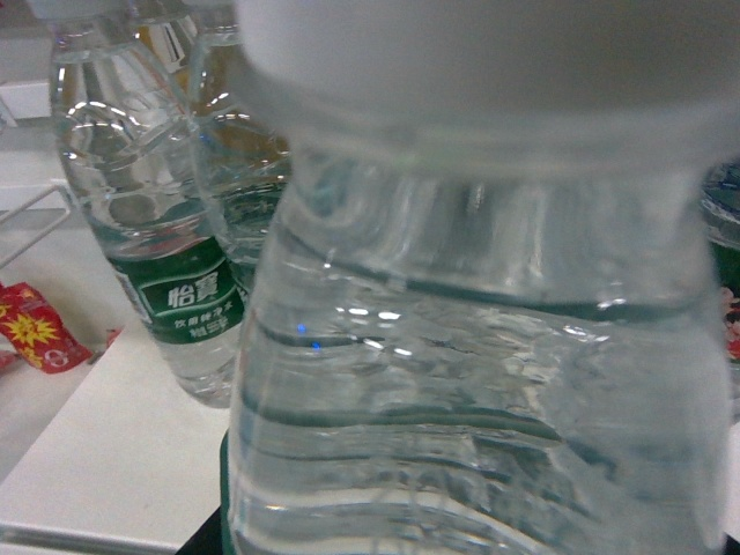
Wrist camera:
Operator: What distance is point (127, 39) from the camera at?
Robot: approximately 0.173 meters
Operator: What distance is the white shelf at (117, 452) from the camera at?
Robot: approximately 0.270 meters
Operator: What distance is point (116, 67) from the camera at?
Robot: approximately 0.173 meters
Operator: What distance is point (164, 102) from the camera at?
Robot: approximately 0.183 meters
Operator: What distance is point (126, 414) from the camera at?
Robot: approximately 0.291 meters
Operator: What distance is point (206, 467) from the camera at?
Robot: approximately 0.256 meters
